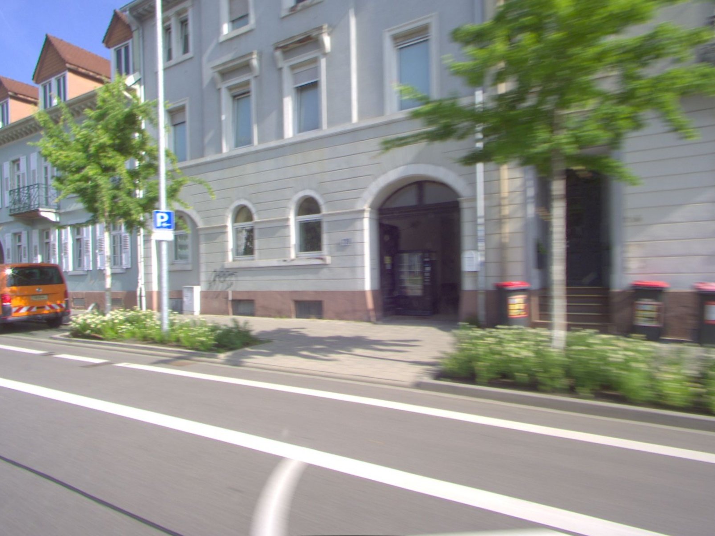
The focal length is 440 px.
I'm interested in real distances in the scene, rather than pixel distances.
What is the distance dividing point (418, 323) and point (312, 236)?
30.7 feet

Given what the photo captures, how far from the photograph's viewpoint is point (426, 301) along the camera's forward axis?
12.8 m

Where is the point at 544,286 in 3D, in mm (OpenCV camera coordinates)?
(4555, 442, 10742)

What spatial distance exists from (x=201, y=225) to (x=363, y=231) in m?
6.44

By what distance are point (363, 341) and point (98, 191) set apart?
7.10m

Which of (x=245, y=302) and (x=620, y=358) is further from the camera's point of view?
(x=245, y=302)

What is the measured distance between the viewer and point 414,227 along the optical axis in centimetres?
1517

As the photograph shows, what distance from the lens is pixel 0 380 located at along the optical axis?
6.87m

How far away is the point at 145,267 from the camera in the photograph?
659 inches

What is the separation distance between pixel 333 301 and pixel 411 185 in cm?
377

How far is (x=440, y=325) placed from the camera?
11055 millimetres

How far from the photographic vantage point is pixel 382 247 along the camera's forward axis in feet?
41.7

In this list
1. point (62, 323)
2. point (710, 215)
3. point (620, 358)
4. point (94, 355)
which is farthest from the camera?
point (62, 323)

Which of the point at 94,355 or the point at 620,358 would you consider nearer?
the point at 620,358

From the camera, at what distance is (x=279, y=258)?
13.4 meters

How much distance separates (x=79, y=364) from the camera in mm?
8214

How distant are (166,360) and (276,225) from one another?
5.84 metres

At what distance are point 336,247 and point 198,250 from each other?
5.93 meters

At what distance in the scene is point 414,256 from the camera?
1296 centimetres

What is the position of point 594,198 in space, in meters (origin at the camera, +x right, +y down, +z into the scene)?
(5.58, -1.57, 10.45)

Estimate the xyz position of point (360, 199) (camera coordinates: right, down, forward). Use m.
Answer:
(0.07, -1.80, 12.00)

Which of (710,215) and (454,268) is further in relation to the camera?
(454,268)

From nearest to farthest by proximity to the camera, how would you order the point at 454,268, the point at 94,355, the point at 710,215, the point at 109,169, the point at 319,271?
the point at 710,215, the point at 94,355, the point at 109,169, the point at 319,271, the point at 454,268
